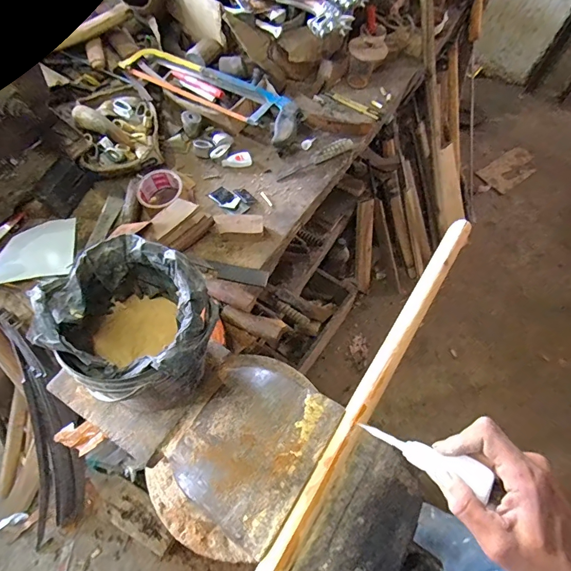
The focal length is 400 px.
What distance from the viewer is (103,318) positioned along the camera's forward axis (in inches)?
16.02

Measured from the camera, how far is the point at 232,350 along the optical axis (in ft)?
2.156

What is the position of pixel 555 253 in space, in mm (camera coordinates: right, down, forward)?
(1203, -141, 1766)

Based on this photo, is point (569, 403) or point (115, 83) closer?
point (115, 83)

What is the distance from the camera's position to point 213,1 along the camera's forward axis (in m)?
0.825

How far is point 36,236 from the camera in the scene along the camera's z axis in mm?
731

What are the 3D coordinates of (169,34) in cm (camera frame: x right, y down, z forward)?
(-29.0, -62.8, 99.0)

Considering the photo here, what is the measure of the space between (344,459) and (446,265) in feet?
0.794

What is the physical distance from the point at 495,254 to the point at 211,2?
154.9cm

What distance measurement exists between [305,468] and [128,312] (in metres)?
0.237

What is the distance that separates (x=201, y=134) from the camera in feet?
2.868

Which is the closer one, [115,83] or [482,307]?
[115,83]

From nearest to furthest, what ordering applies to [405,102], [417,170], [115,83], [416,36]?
[115,83]
[416,36]
[405,102]
[417,170]

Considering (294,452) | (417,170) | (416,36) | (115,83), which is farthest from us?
(417,170)

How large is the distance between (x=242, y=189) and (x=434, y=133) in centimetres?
90.2

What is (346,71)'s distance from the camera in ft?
3.235

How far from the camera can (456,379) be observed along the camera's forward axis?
1.442 m

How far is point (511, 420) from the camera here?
143.1cm

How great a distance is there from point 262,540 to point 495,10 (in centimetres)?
261.9

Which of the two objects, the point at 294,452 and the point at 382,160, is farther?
the point at 382,160

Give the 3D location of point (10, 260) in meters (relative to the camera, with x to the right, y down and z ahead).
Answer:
(-0.486, -0.045, 0.698)

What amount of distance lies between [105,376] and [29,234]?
0.547m

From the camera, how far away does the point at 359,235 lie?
1.382m
